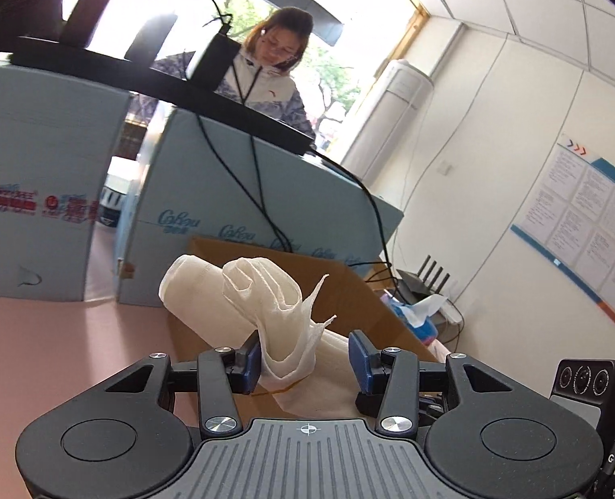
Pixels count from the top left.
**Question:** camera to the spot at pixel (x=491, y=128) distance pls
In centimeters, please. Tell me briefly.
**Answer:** The spot at pixel (x=491, y=128) has a depth from the camera of 159.9 centimeters.

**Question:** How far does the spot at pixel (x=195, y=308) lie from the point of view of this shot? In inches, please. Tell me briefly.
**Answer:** Relative to the camera, the spot at pixel (x=195, y=308) sits at a depth of 5.9 inches.

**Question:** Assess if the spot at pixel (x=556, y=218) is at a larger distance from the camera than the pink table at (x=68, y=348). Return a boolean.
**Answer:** true

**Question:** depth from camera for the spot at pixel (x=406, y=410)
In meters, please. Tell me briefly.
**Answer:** The range from the camera to the spot at pixel (x=406, y=410) is 0.063 meters.

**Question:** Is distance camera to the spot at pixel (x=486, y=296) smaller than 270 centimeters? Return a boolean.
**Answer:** true

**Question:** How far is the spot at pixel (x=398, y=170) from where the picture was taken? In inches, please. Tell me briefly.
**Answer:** Seen from the camera, the spot at pixel (x=398, y=170) lies at a depth of 78.1 inches.

